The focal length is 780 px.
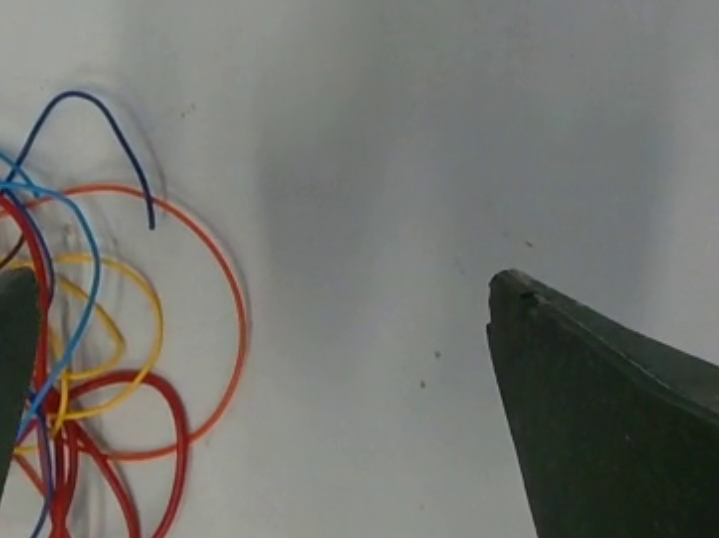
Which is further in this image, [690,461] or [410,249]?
[410,249]

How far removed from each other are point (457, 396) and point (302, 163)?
76 mm

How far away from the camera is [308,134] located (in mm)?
218

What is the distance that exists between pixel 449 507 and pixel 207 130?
12.7cm

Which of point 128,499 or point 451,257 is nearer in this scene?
point 451,257

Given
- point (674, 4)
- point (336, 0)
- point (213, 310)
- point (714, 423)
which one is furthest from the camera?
point (213, 310)

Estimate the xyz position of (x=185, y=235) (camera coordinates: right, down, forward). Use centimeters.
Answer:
(-5.4, -1.0, 23.6)

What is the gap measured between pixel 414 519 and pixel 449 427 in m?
0.029

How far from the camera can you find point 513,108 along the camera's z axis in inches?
7.86

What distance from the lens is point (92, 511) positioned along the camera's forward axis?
0.264 meters

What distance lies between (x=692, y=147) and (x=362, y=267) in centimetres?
8.7

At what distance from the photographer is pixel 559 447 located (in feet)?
0.398

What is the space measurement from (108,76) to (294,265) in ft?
0.281

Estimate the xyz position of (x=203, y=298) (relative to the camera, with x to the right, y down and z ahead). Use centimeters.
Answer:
(-4.8, 0.9, 23.7)

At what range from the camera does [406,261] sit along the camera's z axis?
8.47 inches

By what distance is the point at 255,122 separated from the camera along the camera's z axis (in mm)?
222

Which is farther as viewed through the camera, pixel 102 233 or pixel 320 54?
pixel 102 233

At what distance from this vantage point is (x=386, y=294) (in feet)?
0.716

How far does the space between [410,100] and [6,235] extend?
0.485ft

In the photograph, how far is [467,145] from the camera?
205mm

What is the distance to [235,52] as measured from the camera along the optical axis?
0.221 meters

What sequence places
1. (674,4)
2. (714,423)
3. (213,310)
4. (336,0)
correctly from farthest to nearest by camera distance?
(213,310) → (336,0) → (674,4) → (714,423)

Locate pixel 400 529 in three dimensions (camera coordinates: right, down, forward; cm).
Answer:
(1.1, 7.3, 22.9)
